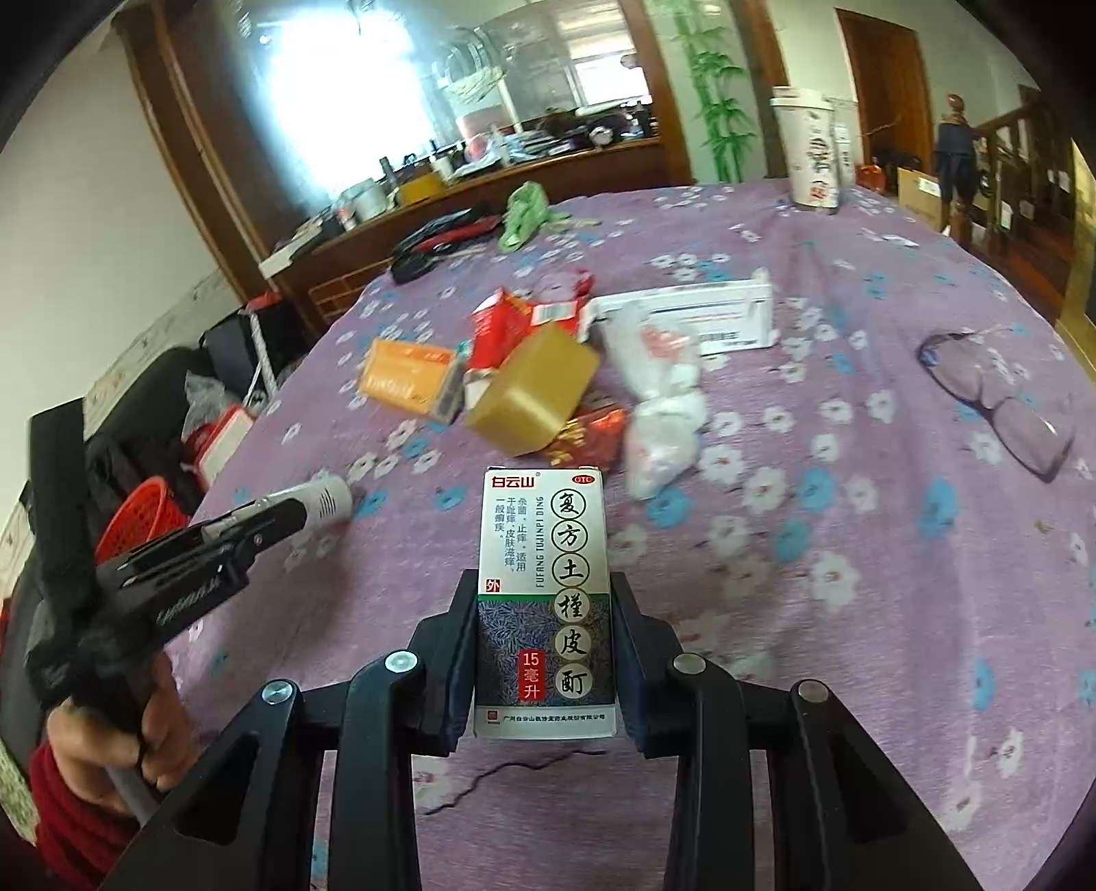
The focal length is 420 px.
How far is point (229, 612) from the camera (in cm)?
23.0
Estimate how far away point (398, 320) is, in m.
0.471
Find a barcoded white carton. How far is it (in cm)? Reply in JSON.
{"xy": [546, 601], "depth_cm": 10.3}
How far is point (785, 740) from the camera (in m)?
0.058
